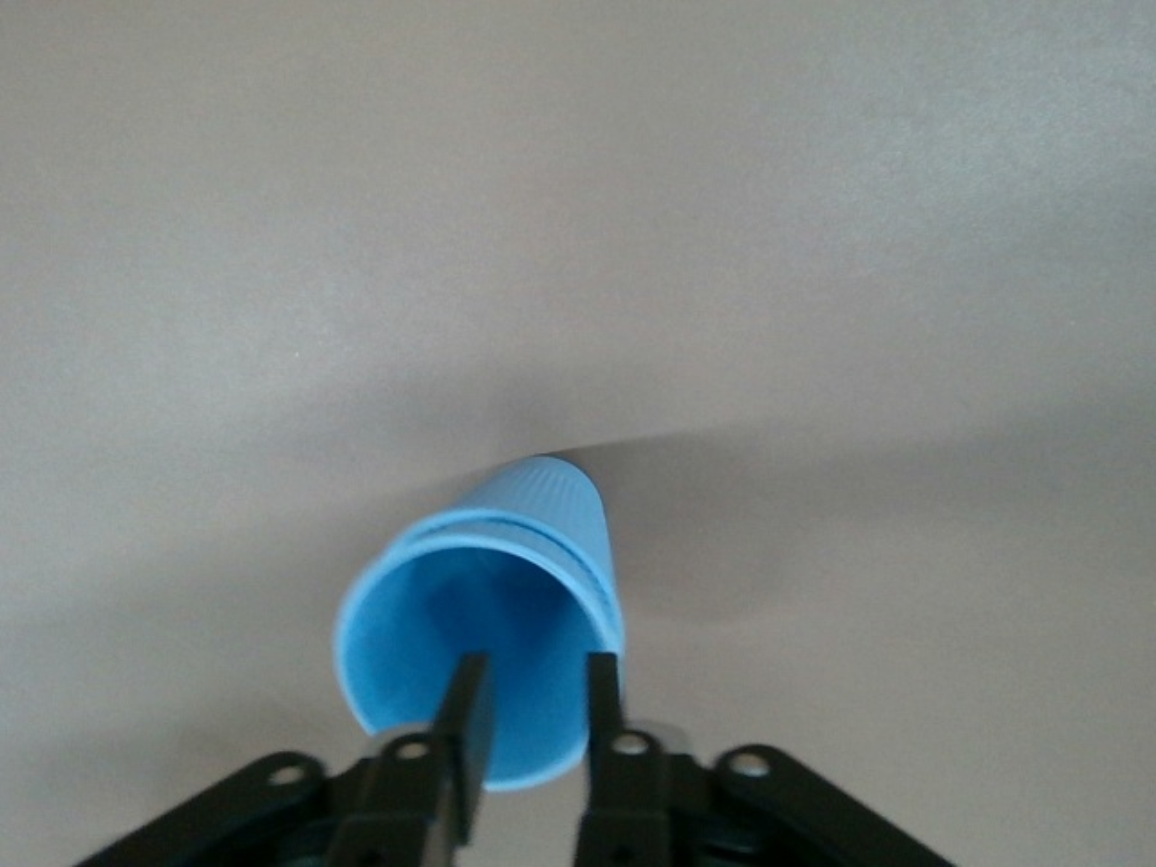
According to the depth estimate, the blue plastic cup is twenty-nine centimetres from the camera.
